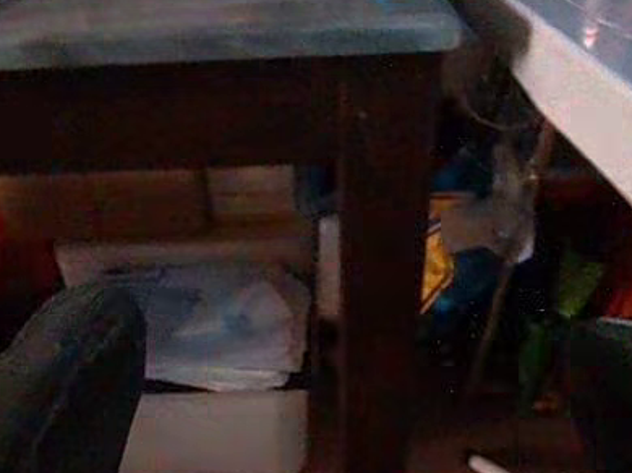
What's the depth of the spot at (623, 65) in this frame? ~29.2 centimeters
In terms of distance from the camera, does the spot at (153, 263) exceed the spot at (120, 298)? Yes
Depth estimate for the spot at (614, 177), please. ~27.1 centimeters
what's the real distance the spot at (614, 177) to the spot at (365, 156) ~17.3 centimeters
I'm trying to figure out if the spot at (365, 156) or the spot at (493, 177) is closer to the camera. Which? The spot at (365, 156)
Quick one: depth of the spot at (268, 266)? ~93.1 centimeters
